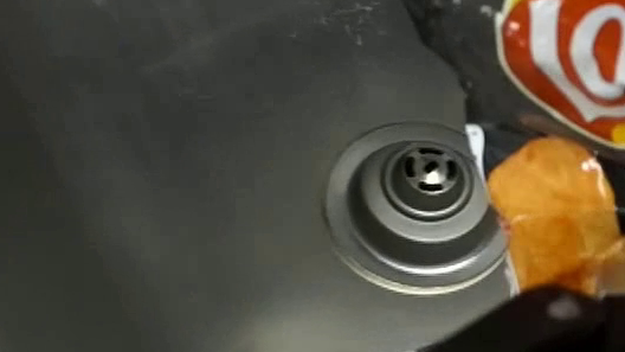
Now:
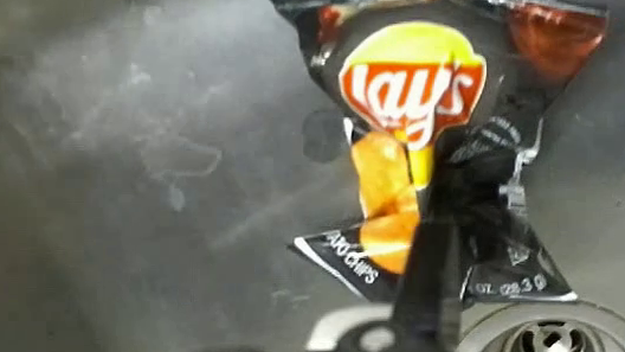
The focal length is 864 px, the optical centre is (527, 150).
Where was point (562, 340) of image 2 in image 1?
[439, 168]
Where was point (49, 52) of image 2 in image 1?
out of view
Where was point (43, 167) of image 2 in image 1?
out of view
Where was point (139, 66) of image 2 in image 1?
out of view
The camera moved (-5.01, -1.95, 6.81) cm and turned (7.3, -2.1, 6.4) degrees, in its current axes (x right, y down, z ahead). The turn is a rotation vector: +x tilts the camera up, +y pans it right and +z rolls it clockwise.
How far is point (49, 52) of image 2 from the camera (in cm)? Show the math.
In image 1: out of view, so can't triangulate
Depth ≈ 35.4 cm
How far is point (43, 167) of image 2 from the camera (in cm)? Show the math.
In image 1: out of view, so can't triangulate
Depth ≈ 36.5 cm
